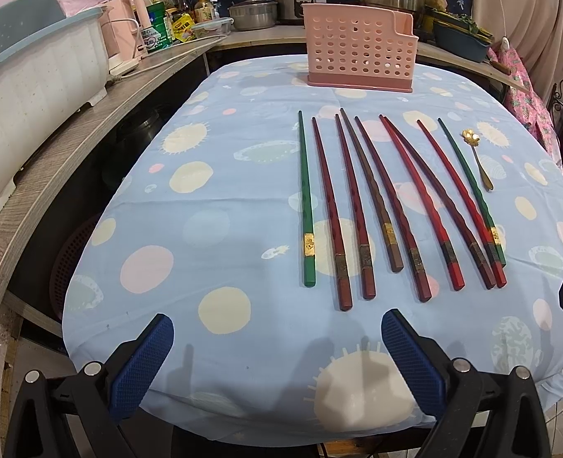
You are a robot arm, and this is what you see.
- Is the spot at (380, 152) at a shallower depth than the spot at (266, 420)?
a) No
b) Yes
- a) No
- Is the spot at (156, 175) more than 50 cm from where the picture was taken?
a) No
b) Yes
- a) No
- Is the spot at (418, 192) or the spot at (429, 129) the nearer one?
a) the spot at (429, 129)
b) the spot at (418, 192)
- b) the spot at (418, 192)
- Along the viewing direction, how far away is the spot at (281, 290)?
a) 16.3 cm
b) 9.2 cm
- a) 16.3 cm
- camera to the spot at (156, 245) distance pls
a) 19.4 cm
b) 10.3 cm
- a) 19.4 cm
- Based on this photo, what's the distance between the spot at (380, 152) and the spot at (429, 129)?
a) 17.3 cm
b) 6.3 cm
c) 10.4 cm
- c) 10.4 cm
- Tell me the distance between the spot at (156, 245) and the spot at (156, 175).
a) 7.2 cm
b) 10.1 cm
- b) 10.1 cm
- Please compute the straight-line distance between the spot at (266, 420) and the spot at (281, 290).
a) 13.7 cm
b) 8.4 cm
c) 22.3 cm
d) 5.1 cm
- b) 8.4 cm
